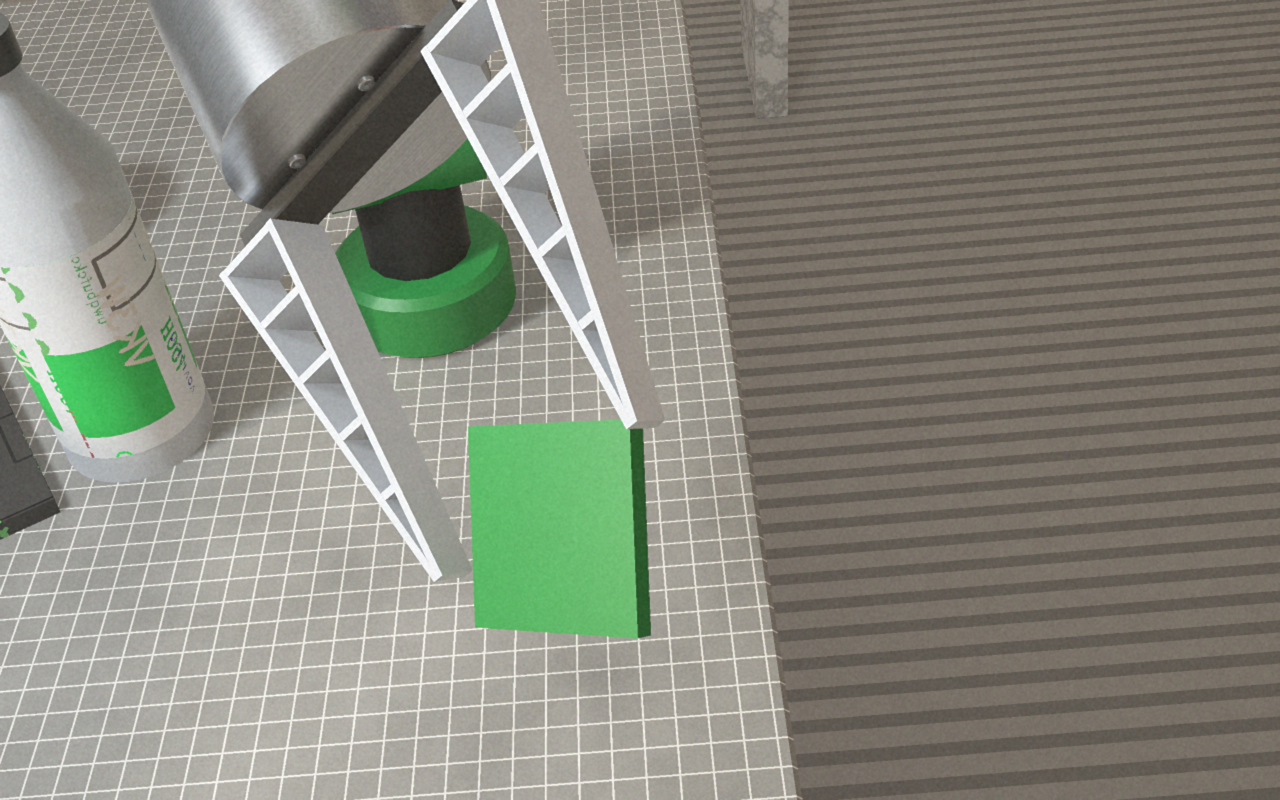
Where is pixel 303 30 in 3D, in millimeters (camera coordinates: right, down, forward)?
(-88, -97, 363)

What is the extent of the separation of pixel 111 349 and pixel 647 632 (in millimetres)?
309

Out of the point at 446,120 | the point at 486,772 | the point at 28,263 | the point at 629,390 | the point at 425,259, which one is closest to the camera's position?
the point at 629,390

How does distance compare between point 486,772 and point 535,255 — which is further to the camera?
point 486,772

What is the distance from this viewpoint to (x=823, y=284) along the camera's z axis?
1.93m

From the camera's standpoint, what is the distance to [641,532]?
1.123ft

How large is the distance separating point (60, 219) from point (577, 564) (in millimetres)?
277

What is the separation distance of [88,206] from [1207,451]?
1.45 metres

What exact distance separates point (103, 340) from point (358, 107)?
218 millimetres

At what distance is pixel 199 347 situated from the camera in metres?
0.66

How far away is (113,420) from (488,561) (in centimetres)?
27.5

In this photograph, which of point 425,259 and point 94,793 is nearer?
point 94,793

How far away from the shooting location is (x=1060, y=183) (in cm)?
206.5

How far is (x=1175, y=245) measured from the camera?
194.0 cm

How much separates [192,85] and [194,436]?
25.4 cm

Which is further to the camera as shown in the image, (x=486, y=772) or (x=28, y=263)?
(x=28, y=263)

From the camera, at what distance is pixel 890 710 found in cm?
142.2

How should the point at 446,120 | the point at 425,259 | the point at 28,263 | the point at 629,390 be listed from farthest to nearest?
the point at 425,259, the point at 28,263, the point at 446,120, the point at 629,390

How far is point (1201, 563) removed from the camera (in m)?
1.53

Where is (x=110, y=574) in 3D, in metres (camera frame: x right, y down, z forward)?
(-0.214, 0.071, 0.560)

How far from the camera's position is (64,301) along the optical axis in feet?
1.74

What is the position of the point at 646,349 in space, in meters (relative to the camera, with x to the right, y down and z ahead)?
(0.003, -0.023, 0.638)

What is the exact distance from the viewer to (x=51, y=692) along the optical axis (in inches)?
20.46
